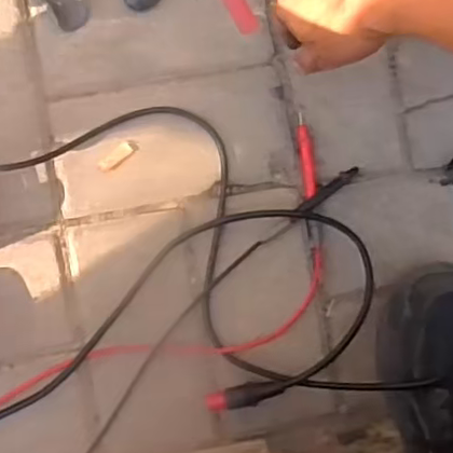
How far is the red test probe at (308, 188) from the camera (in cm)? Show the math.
Opposite edges: (300, 113), (317, 246)
Physical span ≈ 11.2 cm
Apparent span = √((317 − 300)² + (246 − 113)²) = 134 px
Focal length ≈ 680 px
Distance from the camera = focal length × physical span / apparent span = 680 × 11.2 / 134 = 56.8 cm
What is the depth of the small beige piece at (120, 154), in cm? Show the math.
Opposite edges: (100, 170), (135, 142)
Physical span ≈ 3.6 cm
Apparent span = √((135 − 100)² + (170 − 142)²) = 45 px
Distance from the camera = focal length × physical span / apparent span = 680 × 3.6 / 45 = 54.4 cm
